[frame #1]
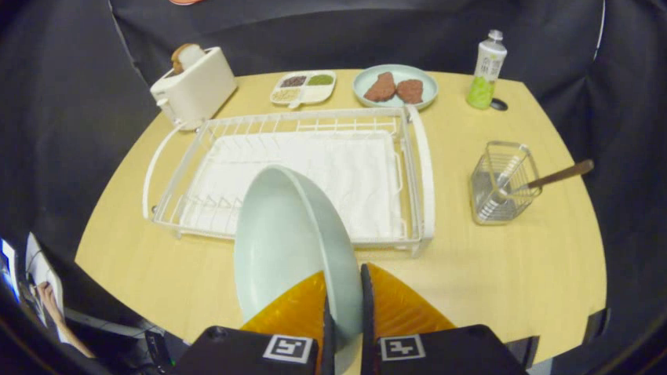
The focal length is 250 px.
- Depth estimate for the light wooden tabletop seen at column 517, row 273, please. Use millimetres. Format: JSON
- {"estimate_mm": 277}
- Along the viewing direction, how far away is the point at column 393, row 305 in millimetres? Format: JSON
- {"estimate_mm": 99}
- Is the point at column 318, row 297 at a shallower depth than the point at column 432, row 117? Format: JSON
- {"estimate": true}
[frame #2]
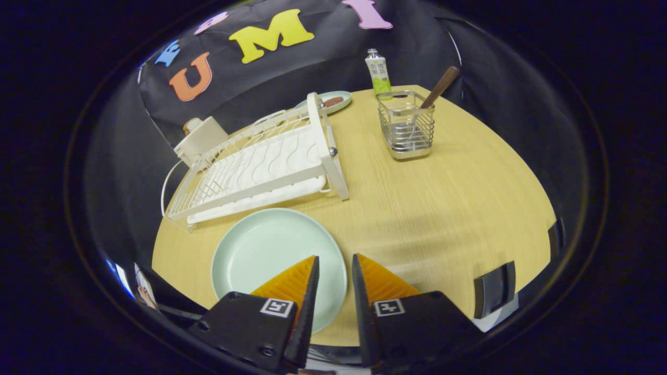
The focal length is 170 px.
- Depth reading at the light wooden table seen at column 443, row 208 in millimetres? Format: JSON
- {"estimate_mm": 198}
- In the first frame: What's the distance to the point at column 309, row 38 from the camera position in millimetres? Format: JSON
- {"estimate_mm": 614}
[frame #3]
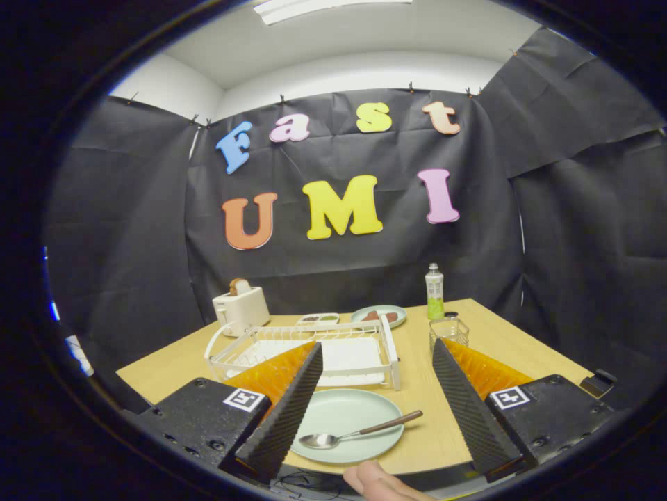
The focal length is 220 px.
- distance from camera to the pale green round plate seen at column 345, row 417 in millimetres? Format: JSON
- {"estimate_mm": 257}
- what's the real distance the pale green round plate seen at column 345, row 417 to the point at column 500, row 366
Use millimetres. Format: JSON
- {"estimate_mm": 304}
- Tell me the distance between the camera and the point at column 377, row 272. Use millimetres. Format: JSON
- {"estimate_mm": 941}
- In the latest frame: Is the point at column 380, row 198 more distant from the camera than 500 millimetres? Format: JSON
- {"estimate": true}
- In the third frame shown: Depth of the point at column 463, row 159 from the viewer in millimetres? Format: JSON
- {"estimate_mm": 838}
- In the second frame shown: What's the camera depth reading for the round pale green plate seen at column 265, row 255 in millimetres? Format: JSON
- {"estimate_mm": 211}
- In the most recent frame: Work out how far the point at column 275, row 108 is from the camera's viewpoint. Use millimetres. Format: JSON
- {"estimate_mm": 1022}
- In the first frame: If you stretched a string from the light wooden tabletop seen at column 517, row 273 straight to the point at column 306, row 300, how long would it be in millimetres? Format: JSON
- {"estimate_mm": 336}
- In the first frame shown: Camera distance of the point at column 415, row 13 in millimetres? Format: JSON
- {"estimate_mm": 496}
